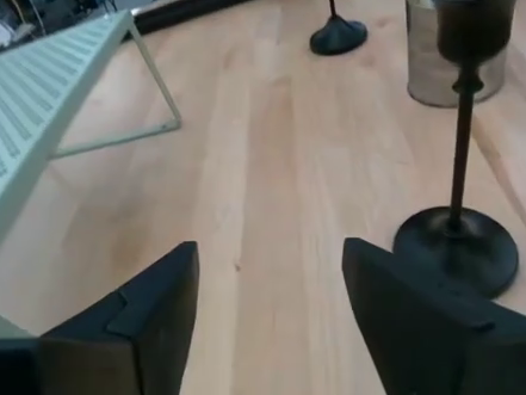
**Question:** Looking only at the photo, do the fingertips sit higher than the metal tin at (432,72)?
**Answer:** No.

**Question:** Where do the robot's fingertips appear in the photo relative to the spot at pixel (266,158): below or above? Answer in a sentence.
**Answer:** In the photo, the robot's fingertips are below the spot at pixel (266,158).

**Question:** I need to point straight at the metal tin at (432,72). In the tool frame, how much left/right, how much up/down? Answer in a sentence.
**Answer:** You'd move 0.156 m to the right and 0.035 m up.

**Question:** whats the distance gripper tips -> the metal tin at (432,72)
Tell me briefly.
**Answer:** 0.287 m.

